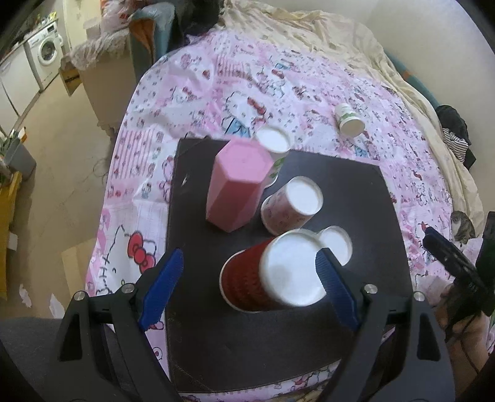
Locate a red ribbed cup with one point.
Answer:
x=247, y=278
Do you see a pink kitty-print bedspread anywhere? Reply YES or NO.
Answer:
YES
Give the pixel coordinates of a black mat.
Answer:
x=278, y=340
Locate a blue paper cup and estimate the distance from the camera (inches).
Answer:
no blue paper cup in this image
